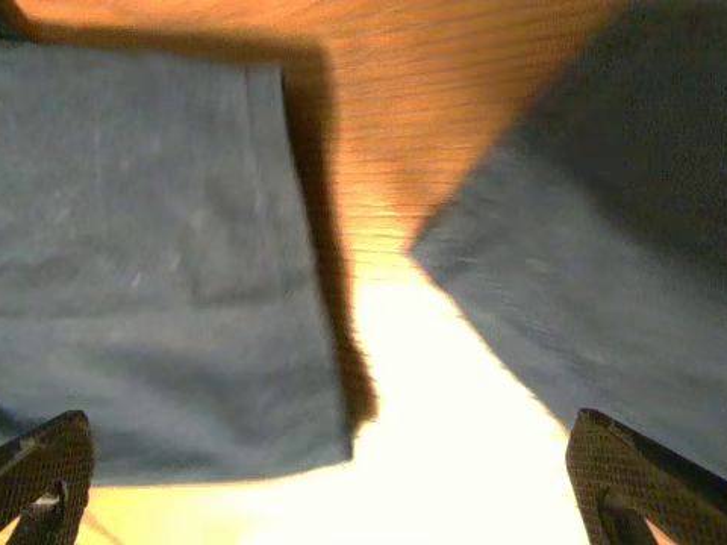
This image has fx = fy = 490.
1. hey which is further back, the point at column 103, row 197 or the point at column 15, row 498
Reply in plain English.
Of the two, the point at column 103, row 197 and the point at column 15, row 498, the farther is the point at column 103, row 197.
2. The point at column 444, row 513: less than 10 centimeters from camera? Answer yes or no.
no
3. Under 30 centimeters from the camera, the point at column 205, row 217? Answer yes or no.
yes
